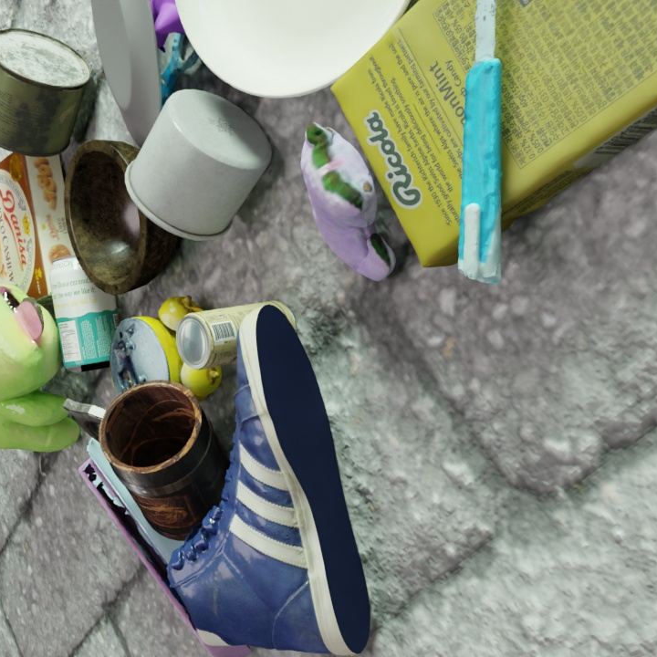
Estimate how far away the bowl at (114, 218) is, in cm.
67.0
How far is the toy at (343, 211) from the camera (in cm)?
48.8
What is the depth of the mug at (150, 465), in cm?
62.2
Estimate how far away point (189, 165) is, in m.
0.553
